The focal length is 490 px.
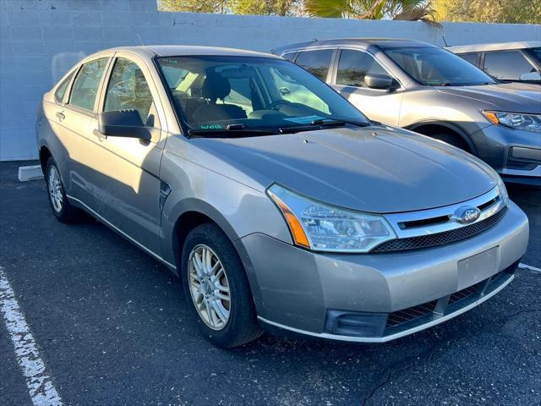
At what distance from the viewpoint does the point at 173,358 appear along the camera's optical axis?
2756mm

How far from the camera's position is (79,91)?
4.41 m

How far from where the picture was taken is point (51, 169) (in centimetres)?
496

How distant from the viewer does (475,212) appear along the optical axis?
2564 mm

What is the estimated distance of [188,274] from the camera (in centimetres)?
294

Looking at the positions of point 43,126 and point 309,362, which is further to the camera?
point 43,126

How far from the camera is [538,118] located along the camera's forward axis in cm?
475

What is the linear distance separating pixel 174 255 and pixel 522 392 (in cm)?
203

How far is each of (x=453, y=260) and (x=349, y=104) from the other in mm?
2004

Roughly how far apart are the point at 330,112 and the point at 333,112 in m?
0.03

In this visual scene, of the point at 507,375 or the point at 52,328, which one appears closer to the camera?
the point at 507,375

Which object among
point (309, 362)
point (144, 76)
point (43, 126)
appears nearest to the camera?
point (309, 362)

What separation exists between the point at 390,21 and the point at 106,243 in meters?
8.45

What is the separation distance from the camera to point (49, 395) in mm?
2453

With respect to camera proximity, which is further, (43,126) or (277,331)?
(43,126)

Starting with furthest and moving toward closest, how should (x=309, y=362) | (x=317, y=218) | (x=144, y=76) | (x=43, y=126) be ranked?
(x=43, y=126)
(x=144, y=76)
(x=309, y=362)
(x=317, y=218)

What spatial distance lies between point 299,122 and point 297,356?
158 cm

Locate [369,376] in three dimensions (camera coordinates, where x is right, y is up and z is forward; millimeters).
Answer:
(524, -916, 2592)

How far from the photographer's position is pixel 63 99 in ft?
15.2

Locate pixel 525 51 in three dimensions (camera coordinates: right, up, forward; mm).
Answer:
(3790, 2256, 7312)

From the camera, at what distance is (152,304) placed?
3371mm

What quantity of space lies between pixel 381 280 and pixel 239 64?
2.23 metres

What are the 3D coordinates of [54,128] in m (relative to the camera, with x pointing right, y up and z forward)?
(-2.03, 0.70, 4.62)
